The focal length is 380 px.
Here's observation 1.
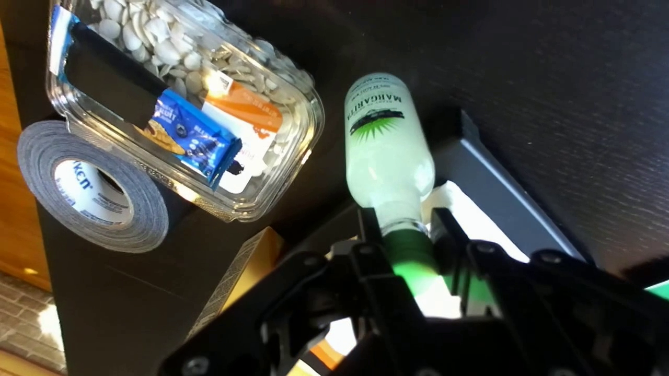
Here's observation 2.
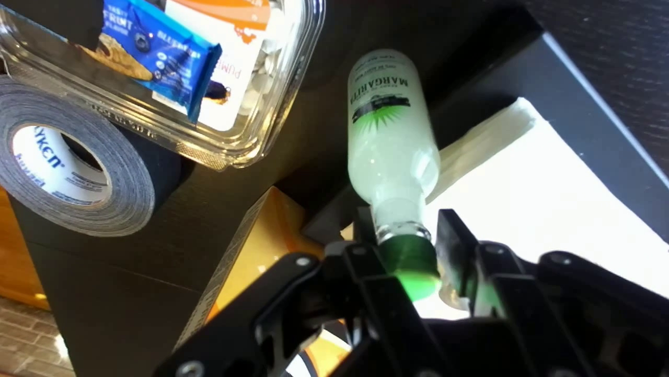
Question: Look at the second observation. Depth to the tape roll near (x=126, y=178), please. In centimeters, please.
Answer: 29.2

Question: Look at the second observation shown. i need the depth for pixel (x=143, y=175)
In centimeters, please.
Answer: 28.6

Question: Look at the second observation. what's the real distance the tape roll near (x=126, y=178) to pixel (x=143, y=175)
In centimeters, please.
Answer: 1.7

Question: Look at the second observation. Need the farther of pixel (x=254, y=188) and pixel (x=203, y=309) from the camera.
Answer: pixel (x=254, y=188)

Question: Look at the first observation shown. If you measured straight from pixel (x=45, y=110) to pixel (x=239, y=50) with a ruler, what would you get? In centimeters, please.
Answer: 25.7

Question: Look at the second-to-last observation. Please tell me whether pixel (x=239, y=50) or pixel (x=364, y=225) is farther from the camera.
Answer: pixel (x=239, y=50)

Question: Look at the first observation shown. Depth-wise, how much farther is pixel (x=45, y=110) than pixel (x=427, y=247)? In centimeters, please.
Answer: 21.7

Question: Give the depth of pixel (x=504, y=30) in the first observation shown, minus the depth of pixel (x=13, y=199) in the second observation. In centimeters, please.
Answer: -14.7

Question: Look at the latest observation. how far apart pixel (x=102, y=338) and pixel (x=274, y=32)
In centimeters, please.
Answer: 57.8

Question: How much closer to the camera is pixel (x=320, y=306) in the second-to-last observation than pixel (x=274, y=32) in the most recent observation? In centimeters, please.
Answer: 8.1

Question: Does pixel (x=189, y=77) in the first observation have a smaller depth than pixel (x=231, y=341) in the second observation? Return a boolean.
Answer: False

